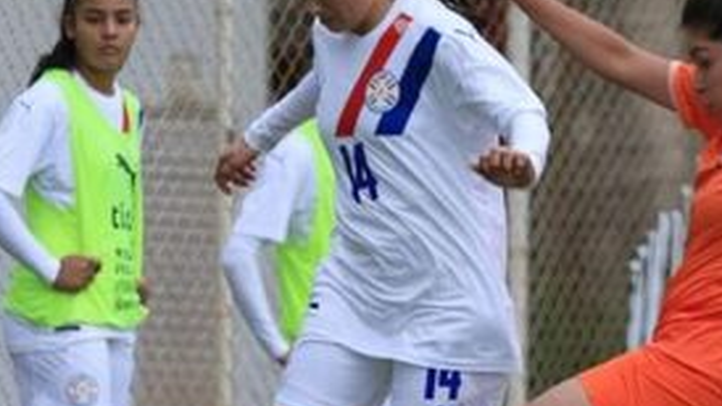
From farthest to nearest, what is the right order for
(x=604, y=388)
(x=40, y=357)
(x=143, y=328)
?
(x=143, y=328)
(x=40, y=357)
(x=604, y=388)

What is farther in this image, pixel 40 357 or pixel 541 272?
pixel 541 272

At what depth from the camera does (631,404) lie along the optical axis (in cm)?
1469

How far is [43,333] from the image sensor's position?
19150 mm

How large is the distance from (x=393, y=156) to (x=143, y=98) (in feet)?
27.9

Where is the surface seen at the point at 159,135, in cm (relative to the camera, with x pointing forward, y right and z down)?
(2404, -69, -23)

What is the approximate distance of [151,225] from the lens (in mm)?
24495

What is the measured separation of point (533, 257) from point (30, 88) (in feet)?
24.2

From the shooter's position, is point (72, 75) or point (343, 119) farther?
point (72, 75)

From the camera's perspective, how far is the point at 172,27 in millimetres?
24156

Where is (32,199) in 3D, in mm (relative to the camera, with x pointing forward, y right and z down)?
(19341, -902, -11)

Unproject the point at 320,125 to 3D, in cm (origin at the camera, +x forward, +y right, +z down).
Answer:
(1600, -9, -18)

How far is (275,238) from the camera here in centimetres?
2099

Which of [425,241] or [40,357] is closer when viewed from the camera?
[425,241]

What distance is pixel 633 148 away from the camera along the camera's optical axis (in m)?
27.8

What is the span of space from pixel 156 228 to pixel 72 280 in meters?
5.69

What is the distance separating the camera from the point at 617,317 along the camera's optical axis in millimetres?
27191

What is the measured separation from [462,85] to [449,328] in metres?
0.54

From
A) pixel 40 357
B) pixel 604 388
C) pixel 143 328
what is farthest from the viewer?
pixel 143 328

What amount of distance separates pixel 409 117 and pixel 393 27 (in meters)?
0.21

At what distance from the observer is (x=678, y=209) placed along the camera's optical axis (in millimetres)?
27285

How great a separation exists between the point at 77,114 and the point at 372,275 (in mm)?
3771

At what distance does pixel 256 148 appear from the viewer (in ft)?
55.1
